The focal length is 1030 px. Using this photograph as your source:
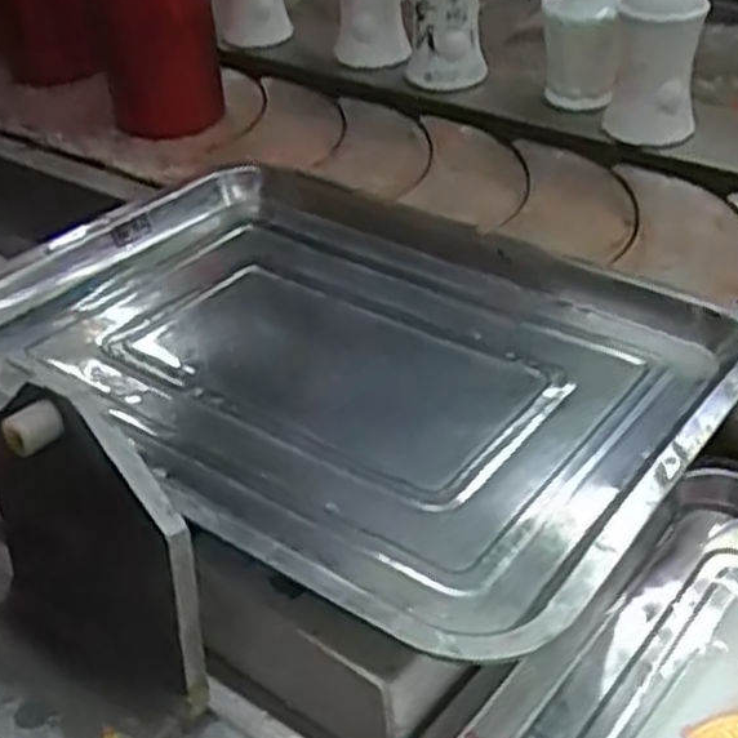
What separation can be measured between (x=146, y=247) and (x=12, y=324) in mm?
93

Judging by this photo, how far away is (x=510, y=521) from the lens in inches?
15.84

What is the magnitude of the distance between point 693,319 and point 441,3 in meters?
0.359

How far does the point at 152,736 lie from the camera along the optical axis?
0.370 metres

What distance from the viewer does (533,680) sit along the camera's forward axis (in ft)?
1.242

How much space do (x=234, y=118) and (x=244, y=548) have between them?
480 mm

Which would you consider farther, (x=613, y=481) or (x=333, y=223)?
(x=333, y=223)

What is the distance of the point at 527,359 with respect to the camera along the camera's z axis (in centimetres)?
49.9

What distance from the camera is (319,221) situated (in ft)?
1.961

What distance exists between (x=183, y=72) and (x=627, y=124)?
0.319m

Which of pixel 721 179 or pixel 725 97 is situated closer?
pixel 721 179

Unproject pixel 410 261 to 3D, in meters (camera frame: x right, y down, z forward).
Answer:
(0.024, -0.060, 0.579)

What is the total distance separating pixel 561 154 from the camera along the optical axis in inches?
27.72

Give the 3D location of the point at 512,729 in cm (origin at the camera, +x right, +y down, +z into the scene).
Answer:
(5.1, 12.9, 36.7)

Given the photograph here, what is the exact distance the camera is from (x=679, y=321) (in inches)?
19.86

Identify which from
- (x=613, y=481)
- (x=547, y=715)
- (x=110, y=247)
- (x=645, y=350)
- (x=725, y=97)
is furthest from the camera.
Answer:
(x=725, y=97)

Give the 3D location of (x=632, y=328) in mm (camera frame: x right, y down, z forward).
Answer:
(132, -20, 514)

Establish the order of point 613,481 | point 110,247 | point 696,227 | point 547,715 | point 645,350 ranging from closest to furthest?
point 547,715
point 613,481
point 645,350
point 110,247
point 696,227

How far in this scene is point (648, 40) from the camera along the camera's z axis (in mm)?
664

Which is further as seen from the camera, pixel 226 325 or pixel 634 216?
pixel 634 216

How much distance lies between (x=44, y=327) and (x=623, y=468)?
290 mm

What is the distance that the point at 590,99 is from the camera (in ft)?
2.368

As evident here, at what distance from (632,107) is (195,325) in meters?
0.351
